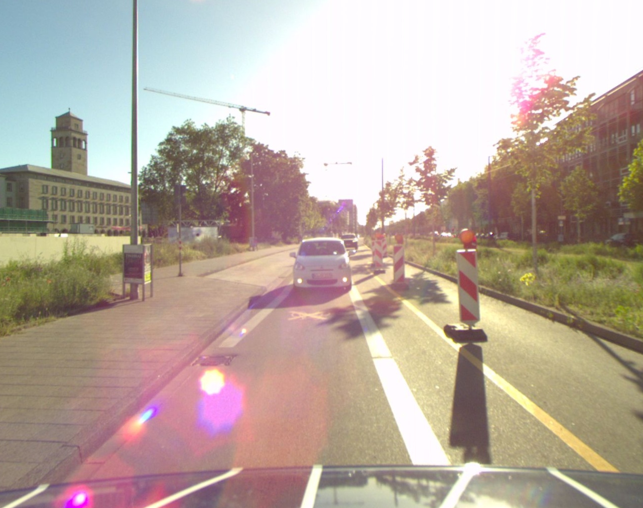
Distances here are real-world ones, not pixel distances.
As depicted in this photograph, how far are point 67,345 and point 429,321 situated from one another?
6.01 m

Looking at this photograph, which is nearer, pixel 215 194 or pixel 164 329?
pixel 164 329

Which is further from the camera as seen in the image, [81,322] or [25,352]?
[81,322]

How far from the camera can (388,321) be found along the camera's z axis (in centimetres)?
861

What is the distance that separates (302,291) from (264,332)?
4.13 m

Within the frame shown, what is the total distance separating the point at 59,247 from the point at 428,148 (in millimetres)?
17013

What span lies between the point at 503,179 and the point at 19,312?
75.9 metres

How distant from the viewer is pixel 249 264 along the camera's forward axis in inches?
991

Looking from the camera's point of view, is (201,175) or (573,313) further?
(201,175)

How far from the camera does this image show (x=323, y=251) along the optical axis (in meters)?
15.3

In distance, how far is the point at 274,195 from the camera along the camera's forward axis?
67993 mm

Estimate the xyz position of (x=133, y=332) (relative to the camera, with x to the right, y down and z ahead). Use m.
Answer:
(-3.18, 1.31, 7.74)

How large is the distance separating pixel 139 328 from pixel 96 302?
2.96 metres

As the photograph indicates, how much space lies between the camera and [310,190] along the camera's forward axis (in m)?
69.5

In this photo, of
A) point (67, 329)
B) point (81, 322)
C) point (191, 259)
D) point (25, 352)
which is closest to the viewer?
point (25, 352)

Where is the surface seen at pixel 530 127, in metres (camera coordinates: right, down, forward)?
(5.28, -3.22, 11.50)

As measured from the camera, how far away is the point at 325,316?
370 inches

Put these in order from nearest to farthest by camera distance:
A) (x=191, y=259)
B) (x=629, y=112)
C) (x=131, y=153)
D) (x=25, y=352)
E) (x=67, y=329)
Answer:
(x=25, y=352) < (x=67, y=329) < (x=131, y=153) < (x=191, y=259) < (x=629, y=112)

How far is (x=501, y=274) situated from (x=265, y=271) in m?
11.9

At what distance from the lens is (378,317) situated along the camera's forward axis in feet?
29.8

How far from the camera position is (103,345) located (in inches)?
266

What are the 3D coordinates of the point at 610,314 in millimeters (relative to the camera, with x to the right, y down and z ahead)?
(4917, 1024, 7883)

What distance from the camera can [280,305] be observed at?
440 inches
